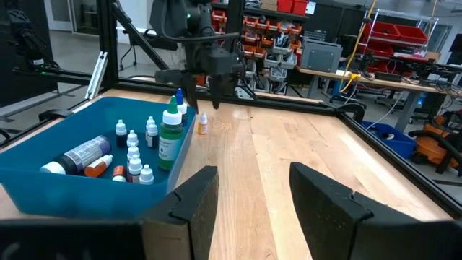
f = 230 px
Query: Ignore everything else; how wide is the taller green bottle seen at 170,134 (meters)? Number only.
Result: 0.03
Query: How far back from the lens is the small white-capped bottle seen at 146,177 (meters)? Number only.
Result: 0.29
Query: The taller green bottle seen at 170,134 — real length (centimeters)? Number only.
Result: 12
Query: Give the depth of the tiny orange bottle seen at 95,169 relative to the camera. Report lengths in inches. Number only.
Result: 13
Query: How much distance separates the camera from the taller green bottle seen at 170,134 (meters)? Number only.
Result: 0.35
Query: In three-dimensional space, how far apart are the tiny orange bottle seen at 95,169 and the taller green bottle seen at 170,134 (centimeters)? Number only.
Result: 11
